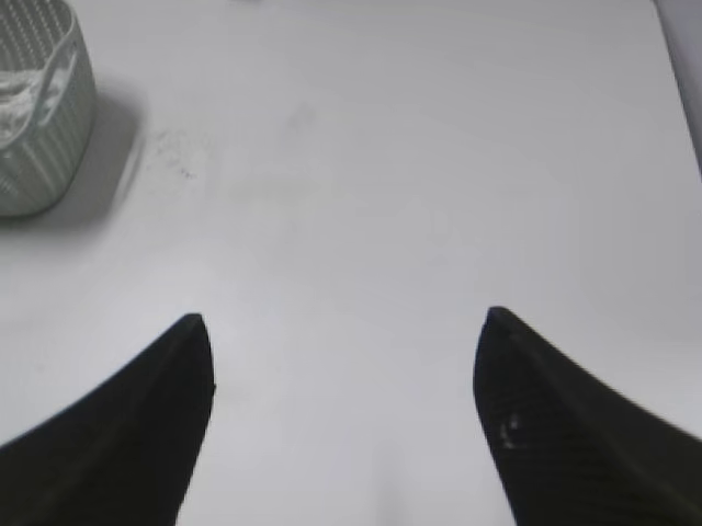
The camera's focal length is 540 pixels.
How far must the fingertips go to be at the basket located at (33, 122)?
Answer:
11.3 inches
